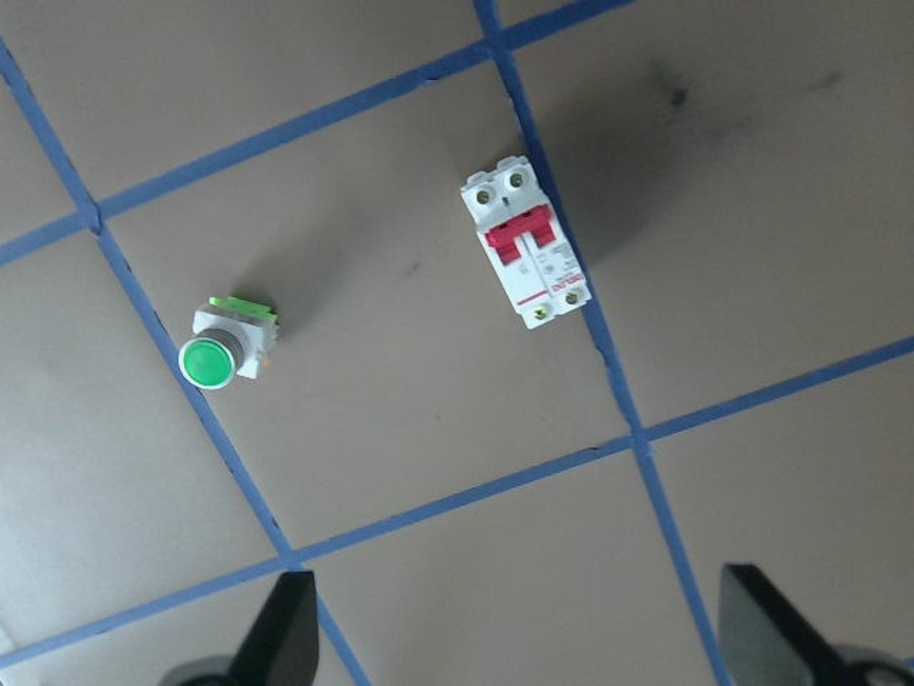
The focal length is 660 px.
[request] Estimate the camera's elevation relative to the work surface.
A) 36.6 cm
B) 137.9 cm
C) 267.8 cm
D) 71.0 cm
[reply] A
